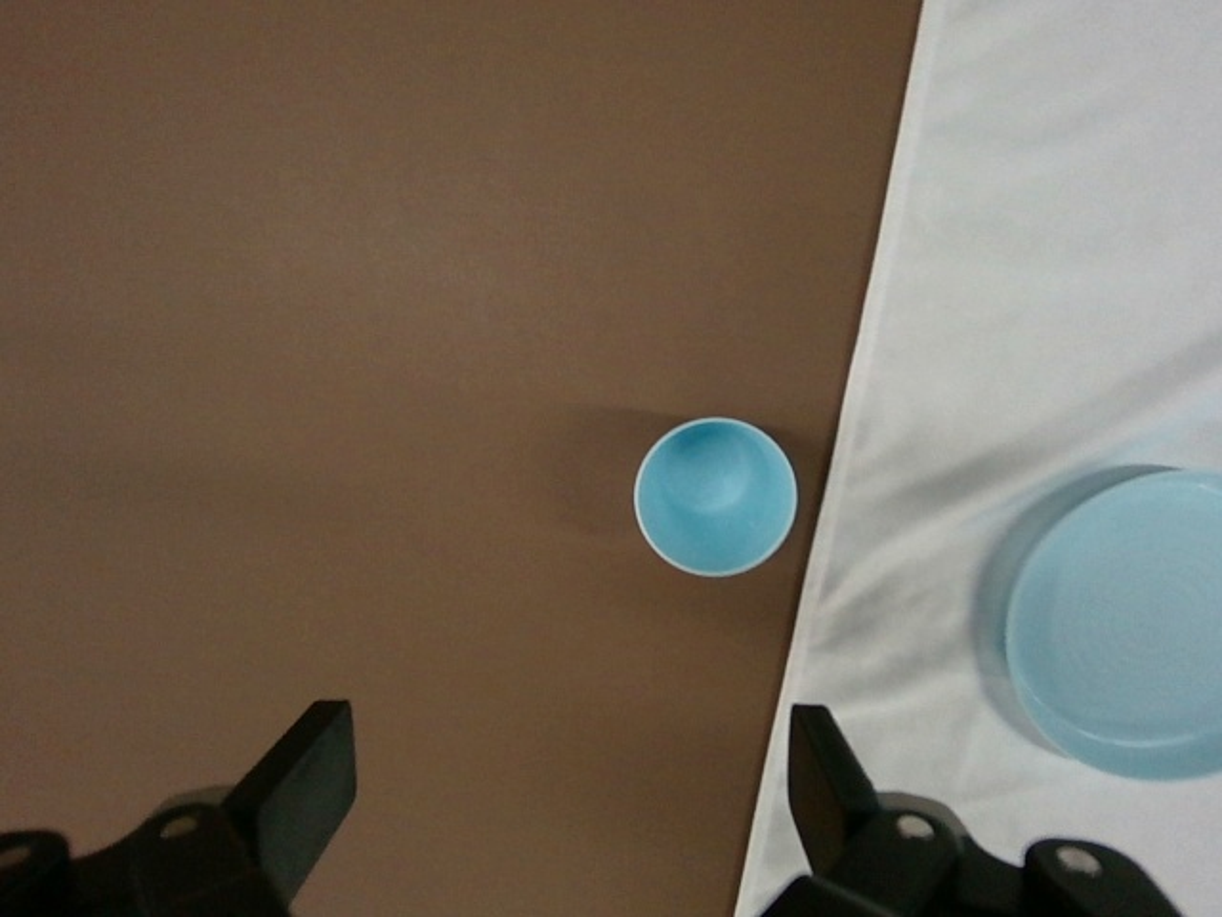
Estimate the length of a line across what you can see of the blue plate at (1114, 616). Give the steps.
True size ≈ 17.4 cm
Edges: (1114, 488), (1114, 772)
Size in pixels = 772 - 488 = 284 px
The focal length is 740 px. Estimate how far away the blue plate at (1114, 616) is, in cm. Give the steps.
Depth = focal length · true size / size in pixels = 740 · 17.4 / 284 = 45.3 cm
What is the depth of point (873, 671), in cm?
45.1
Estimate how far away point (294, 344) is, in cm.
43.6
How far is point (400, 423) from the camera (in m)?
0.44
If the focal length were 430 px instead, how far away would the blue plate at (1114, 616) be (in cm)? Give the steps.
Depth = focal length · true size / size in pixels = 430 · 17.4 / 284 = 26.3 cm
